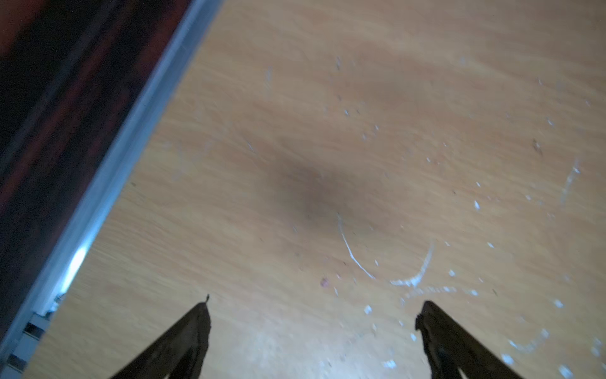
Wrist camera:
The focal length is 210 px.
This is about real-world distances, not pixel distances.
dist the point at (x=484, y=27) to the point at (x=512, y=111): 10.7 centimeters.
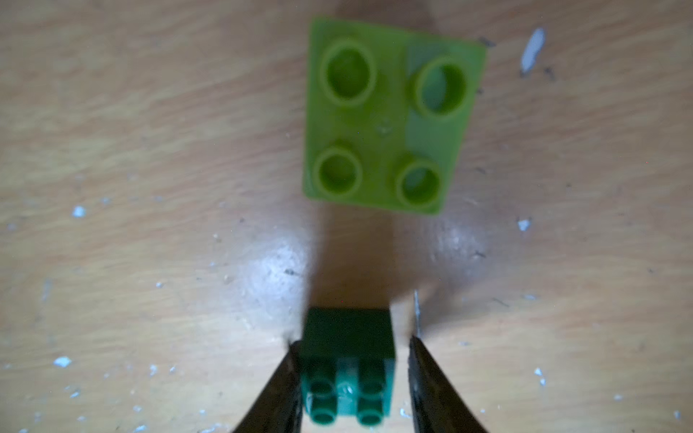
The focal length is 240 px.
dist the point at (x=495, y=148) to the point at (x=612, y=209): 4.3 centimeters.
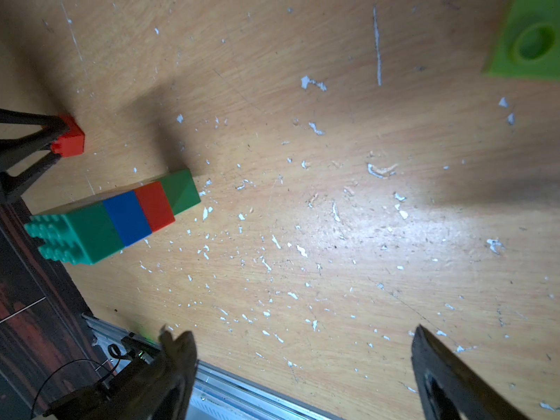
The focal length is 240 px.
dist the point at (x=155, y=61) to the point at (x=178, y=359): 19.6 centimeters.
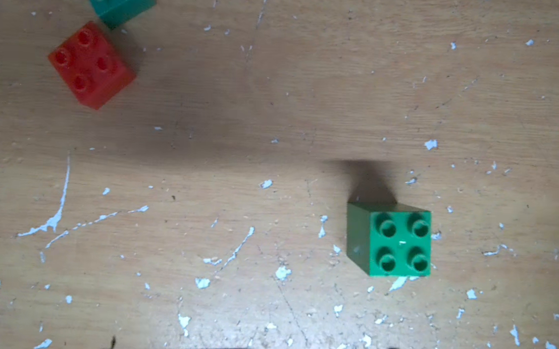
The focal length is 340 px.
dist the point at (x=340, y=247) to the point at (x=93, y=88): 17.0 centimeters.
